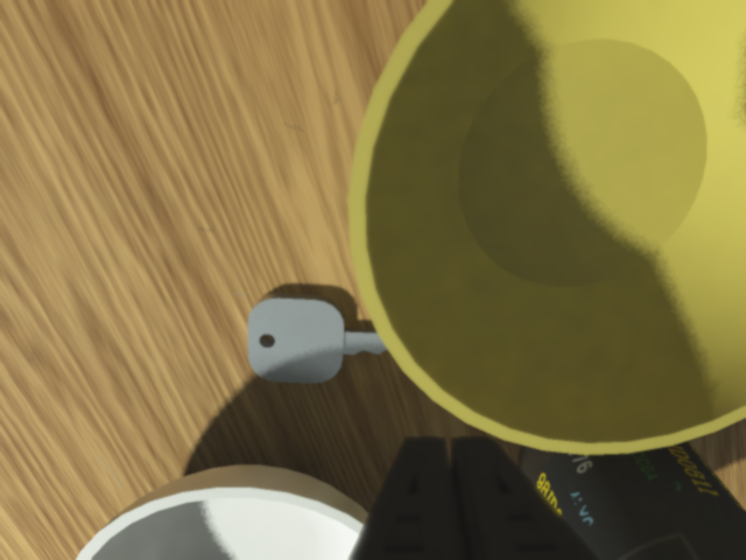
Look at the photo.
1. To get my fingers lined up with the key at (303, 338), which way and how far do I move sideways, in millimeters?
left: 28 mm
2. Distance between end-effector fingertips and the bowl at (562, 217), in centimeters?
approx. 7.7 cm
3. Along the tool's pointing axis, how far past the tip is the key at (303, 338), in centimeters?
approx. 6.4 cm
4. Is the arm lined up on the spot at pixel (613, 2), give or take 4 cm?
no
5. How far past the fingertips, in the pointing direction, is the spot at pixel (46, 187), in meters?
approx. 0.067 m
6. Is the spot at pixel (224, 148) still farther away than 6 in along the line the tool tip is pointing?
no
